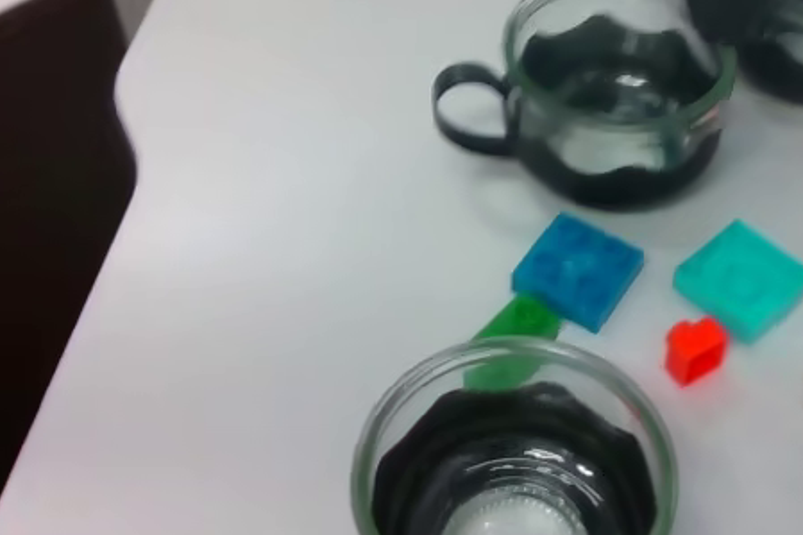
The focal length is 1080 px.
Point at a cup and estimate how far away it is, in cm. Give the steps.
Position in the image: (612, 90)
Edges: (502, 43), (716, 145)
Span in the image = √((716 - 502)² + (145 - 43)²) = 237 px
Physical span ≈ 7.7 cm
Distance = focal length × physical span / span in the image = 1080 × 7.7 / 237 = 35.1 cm
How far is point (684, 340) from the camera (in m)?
0.318
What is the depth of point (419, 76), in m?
0.407
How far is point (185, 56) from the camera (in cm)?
40.9
